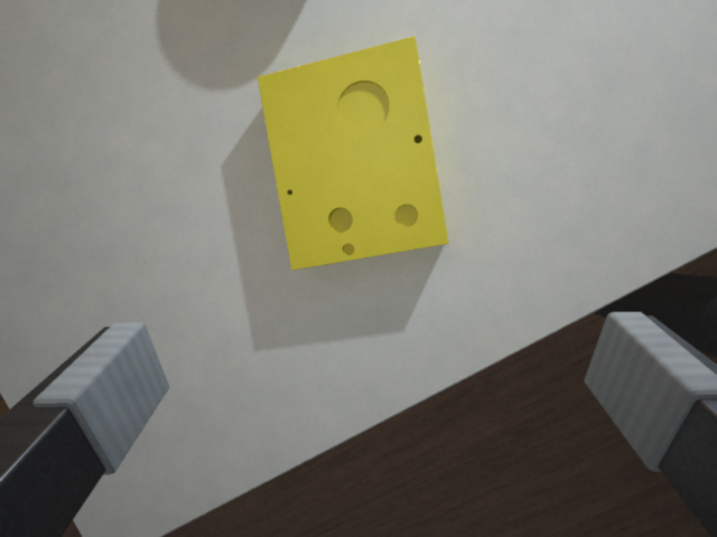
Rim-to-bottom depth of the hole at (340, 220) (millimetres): 11
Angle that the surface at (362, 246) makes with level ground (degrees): 0
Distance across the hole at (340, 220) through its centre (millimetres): 25
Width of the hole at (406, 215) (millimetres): 22
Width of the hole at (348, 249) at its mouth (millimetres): 12
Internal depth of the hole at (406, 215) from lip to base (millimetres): 7
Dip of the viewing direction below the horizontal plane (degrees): 81
